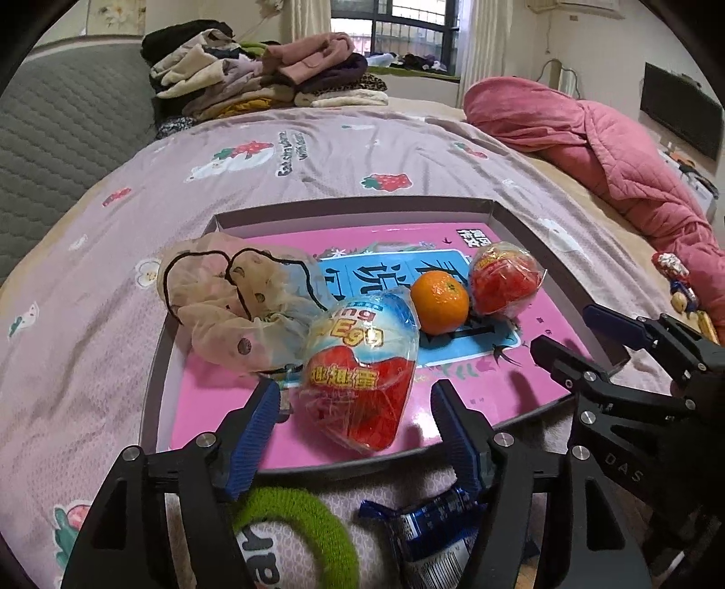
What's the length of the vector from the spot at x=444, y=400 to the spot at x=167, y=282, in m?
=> 0.149 meters
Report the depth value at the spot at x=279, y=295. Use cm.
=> 16.2 centimeters
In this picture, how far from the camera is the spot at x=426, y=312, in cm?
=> 16.0 centimeters
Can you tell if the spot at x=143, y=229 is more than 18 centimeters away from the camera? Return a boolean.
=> true
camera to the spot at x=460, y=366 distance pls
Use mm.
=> 159 millimeters
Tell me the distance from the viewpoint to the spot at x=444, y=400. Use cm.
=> 10.0 centimeters
